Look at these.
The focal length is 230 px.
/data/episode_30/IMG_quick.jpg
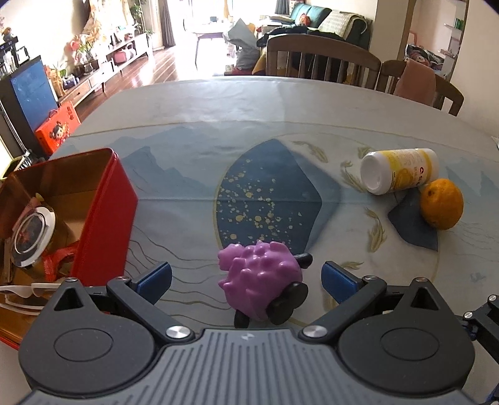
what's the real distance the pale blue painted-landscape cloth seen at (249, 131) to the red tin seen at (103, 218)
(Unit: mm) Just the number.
208
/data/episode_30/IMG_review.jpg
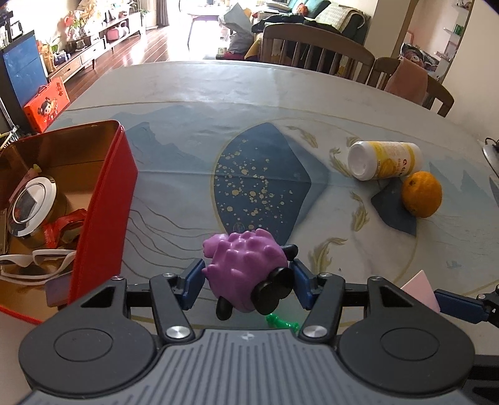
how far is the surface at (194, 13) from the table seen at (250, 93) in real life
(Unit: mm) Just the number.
2979
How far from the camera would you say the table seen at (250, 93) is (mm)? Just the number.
334
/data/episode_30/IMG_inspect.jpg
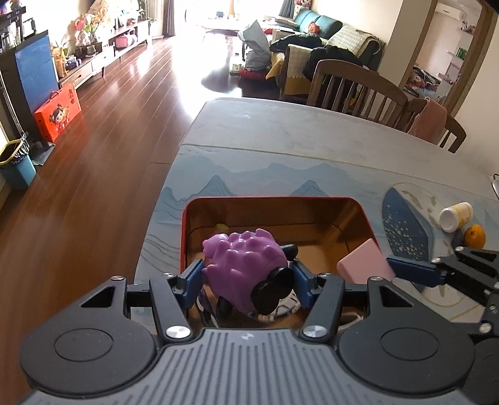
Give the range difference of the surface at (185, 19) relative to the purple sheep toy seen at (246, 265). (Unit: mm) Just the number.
3175
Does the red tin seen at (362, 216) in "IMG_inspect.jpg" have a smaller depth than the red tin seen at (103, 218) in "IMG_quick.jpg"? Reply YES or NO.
NO
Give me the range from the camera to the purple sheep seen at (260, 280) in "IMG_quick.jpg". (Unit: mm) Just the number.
127
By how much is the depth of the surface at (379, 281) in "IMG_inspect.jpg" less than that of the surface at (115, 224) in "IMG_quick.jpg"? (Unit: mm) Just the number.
82
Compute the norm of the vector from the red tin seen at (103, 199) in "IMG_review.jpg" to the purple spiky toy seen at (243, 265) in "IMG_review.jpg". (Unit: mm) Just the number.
110
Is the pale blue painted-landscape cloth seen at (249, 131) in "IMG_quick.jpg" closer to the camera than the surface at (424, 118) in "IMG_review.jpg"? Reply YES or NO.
YES
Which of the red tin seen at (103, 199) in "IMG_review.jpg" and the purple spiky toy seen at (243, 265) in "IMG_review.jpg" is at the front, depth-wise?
purple spiky toy
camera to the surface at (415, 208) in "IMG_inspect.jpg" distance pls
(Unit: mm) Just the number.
332
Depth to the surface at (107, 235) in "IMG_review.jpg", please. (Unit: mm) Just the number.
149
